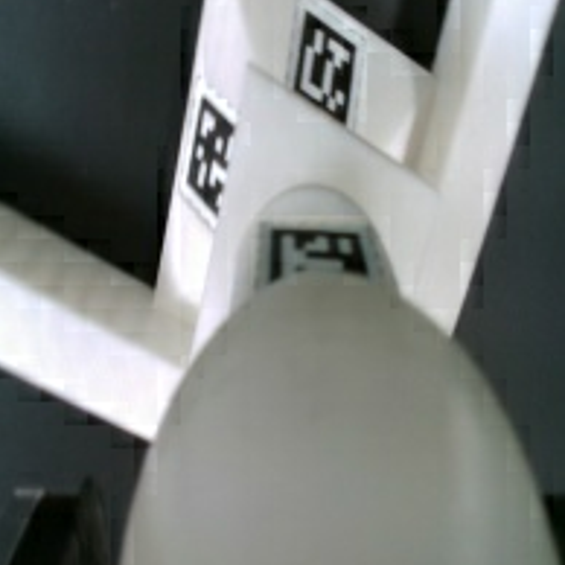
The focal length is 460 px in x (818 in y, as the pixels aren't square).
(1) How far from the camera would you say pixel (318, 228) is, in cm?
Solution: Approx. 10.7 centimetres
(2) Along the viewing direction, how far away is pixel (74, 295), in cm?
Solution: Approx. 16.4 centimetres
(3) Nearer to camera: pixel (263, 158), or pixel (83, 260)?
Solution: Pixel (263, 158)
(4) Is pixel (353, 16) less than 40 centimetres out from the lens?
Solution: Yes
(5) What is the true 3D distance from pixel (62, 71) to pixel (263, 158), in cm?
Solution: Approx. 9.4 centimetres
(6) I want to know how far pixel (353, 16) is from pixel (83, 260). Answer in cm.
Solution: Approx. 11.7 centimetres
